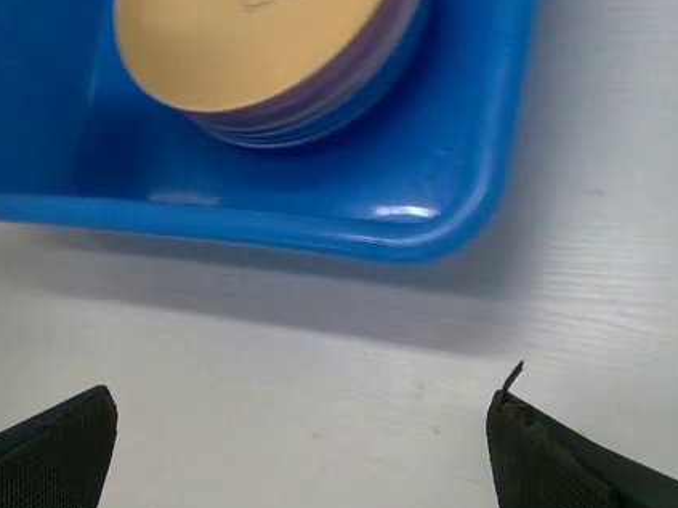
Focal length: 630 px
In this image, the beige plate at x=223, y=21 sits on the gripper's left.
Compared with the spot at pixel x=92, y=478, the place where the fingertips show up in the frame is higher.
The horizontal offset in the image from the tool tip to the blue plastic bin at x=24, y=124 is 0.225 m left.
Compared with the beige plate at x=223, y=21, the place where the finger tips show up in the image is lower.
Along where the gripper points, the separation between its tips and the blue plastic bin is 0.339 m.
